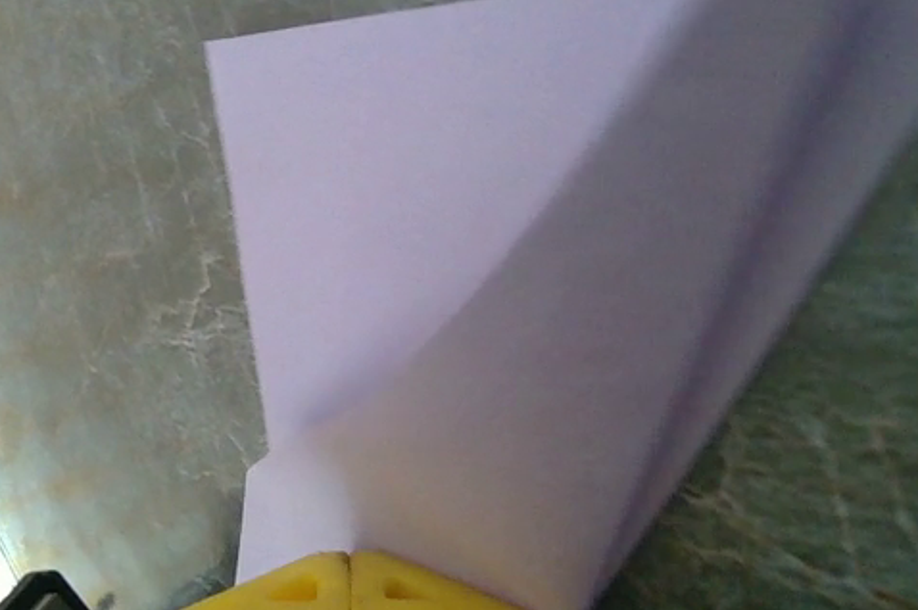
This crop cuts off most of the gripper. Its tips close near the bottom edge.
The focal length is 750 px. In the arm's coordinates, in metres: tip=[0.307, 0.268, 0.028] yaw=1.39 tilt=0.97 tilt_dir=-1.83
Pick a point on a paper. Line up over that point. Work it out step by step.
Paper: pixel (536, 219)
Where the gripper would land: (423, 558)
Offset right in the picture: about 0.015 m
Offset up in the picture: about 0.050 m
Picture right, in the arm's axes = (cos(yaw), sin(yaw)) = (cos(1.39), sin(1.39)) = (0.180, 0.984)
Picture up, in the arm's axes = (-sin(yaw), cos(yaw)) = (-0.984, 0.180)
Move = offset right * picture right + offset up * picture up = 0.015 * (0.180, 0.984) + 0.050 * (-0.984, 0.180) = (-0.046, 0.024) m
Goal = tip + move = (0.307, 0.268) + (-0.046, 0.024) = (0.261, 0.292) m
Distance to move = sqrt((-0.046)^2 + 0.024^2) = 0.052 m
Lined up to begin with (within 0.02 m)? 0.052 >= 0.02, so no
